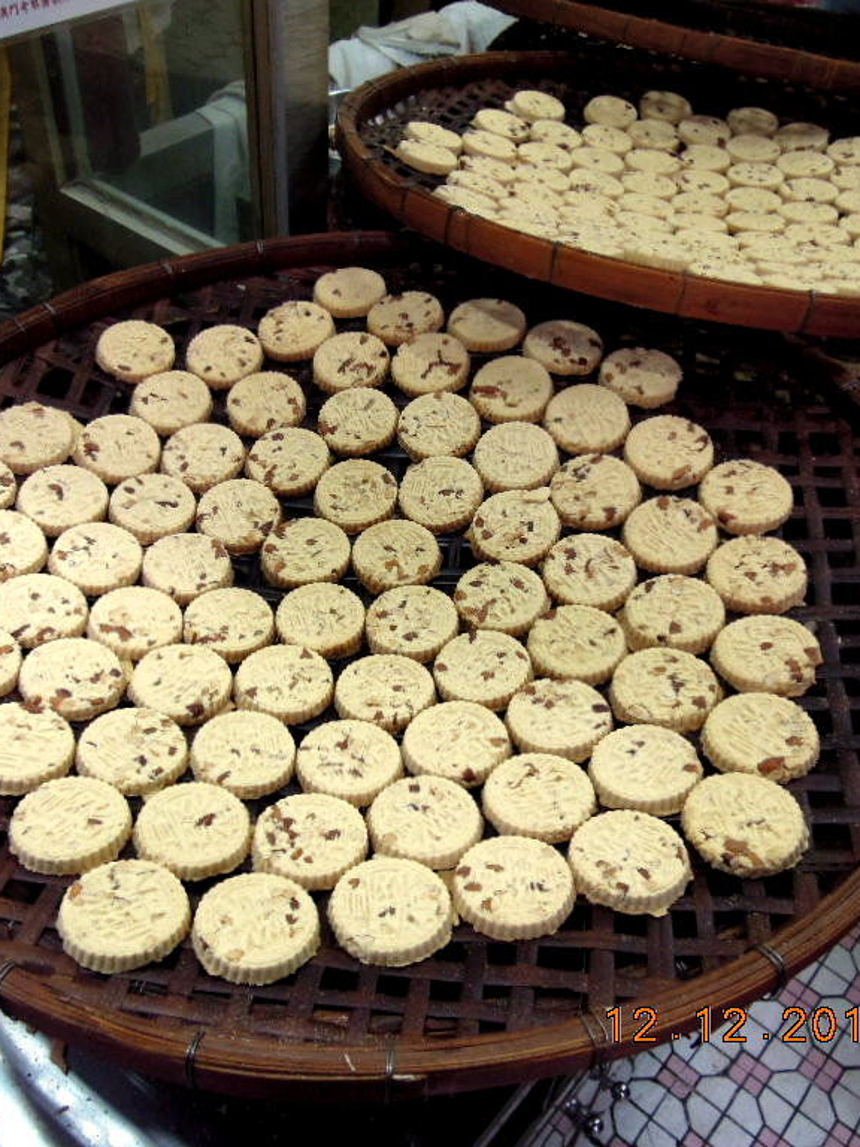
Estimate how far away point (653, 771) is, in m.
0.571
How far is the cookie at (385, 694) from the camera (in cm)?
56.0
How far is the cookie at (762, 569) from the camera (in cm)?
58.5
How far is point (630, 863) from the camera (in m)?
0.458
